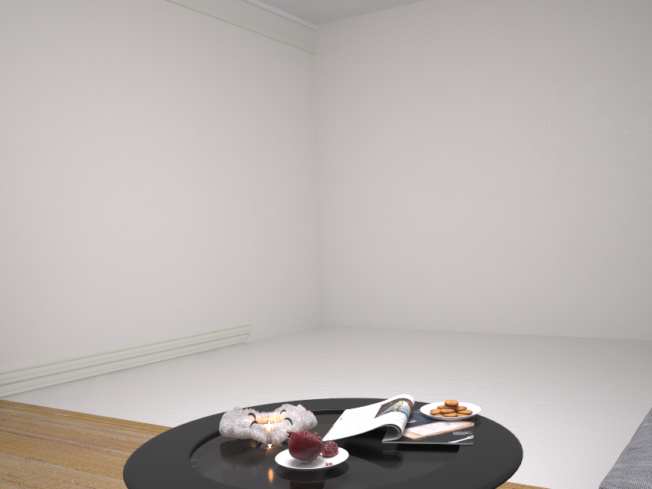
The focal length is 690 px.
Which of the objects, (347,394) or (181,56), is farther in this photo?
(181,56)

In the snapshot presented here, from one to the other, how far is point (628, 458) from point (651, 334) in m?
4.59

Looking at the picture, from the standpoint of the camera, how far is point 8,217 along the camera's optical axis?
454 centimetres

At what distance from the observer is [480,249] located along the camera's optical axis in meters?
6.43

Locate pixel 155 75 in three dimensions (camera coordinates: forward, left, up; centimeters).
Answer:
(559, 136, 134)

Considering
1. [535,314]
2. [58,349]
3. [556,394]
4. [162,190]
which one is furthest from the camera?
[535,314]

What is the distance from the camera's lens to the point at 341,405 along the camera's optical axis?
2033mm

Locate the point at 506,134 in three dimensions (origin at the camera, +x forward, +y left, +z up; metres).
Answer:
(6.27, -1.66, 1.01)

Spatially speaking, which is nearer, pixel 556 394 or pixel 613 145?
pixel 556 394

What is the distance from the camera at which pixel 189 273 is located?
19.1 feet

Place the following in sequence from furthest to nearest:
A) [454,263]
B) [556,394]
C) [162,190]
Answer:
[454,263], [162,190], [556,394]

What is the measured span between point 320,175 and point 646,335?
363cm

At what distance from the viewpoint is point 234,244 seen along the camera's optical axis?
6.31 metres

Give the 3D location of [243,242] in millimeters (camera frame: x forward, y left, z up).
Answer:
(6416, 762, 20)

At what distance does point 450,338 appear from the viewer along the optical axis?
20.2 ft

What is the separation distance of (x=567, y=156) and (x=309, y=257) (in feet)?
9.19

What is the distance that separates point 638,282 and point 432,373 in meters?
2.23

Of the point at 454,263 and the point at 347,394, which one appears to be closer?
the point at 347,394

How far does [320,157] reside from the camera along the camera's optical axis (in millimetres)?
7434

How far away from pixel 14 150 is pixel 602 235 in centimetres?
460

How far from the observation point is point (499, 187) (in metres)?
6.31

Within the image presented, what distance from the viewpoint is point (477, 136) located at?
253 inches

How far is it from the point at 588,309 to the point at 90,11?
183 inches
